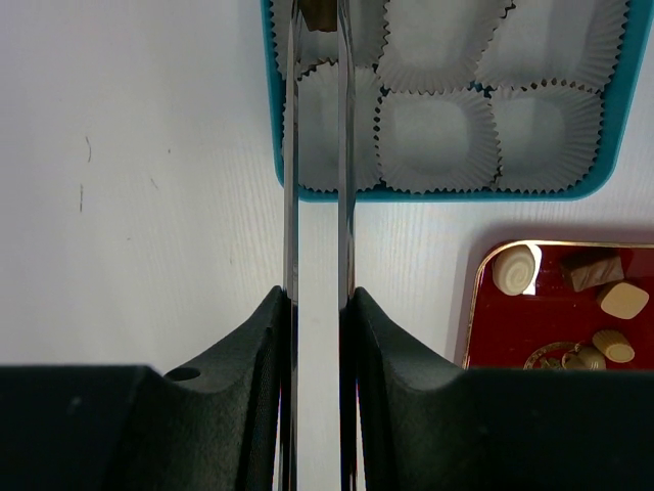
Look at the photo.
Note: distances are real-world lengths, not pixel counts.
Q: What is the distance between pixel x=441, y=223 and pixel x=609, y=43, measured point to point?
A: 13.7 centimetres.
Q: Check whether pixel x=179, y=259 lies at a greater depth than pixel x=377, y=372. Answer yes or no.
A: Yes.
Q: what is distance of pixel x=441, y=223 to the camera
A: 28.7 centimetres.
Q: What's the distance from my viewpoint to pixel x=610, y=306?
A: 28.3 centimetres.
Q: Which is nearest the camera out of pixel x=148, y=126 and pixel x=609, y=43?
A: Pixel x=609, y=43.
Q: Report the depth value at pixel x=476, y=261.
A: 29.5 centimetres.
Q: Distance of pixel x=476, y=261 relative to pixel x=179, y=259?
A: 23.2 centimetres.
